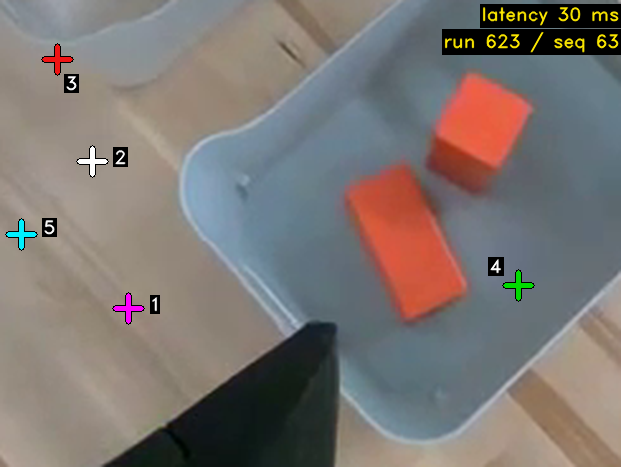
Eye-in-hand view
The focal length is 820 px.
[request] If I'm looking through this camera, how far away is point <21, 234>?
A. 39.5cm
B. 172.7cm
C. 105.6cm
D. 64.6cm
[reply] A.
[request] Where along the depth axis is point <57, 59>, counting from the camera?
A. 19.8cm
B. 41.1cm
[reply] B.
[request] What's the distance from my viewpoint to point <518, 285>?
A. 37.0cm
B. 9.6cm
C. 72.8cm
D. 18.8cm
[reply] A.
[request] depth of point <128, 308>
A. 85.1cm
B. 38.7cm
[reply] B.
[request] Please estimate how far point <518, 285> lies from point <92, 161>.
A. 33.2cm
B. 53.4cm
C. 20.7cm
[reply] C.
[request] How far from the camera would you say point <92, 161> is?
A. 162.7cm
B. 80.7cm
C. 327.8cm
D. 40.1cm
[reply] D.
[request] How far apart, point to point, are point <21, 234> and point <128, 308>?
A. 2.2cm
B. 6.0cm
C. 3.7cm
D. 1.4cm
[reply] B.
